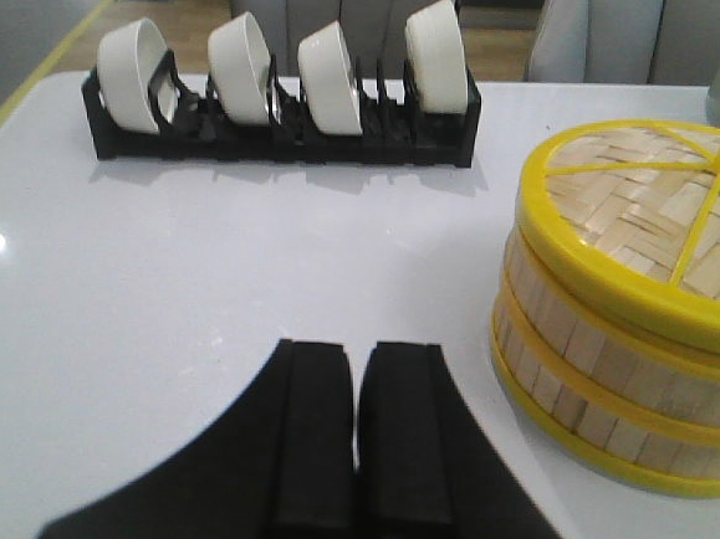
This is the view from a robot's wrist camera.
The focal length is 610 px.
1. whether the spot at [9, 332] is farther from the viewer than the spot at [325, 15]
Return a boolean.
False
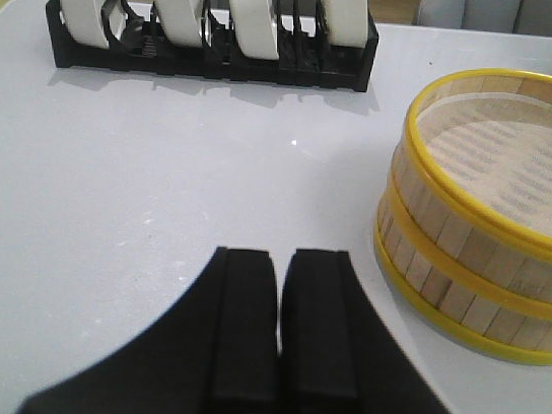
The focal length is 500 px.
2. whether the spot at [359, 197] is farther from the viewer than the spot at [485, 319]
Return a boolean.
True
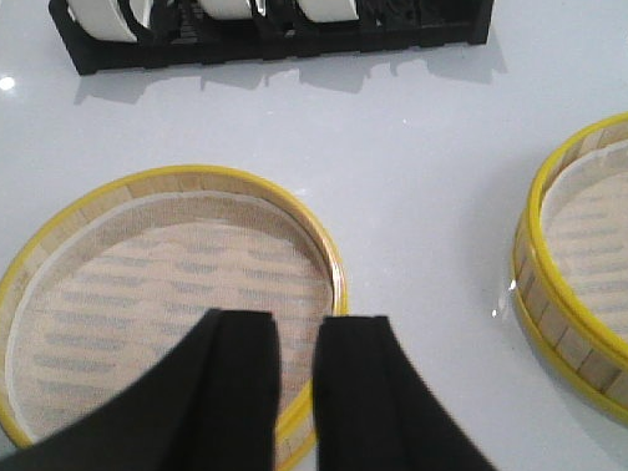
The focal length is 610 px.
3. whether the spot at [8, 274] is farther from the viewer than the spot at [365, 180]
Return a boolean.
False
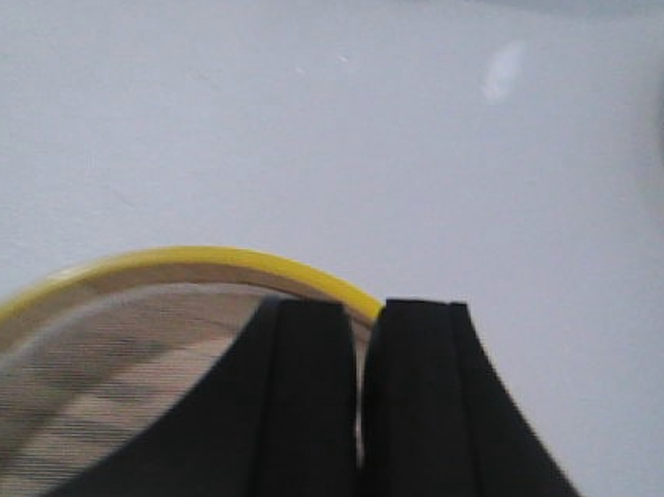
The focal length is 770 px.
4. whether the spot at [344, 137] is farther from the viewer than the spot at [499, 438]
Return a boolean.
True
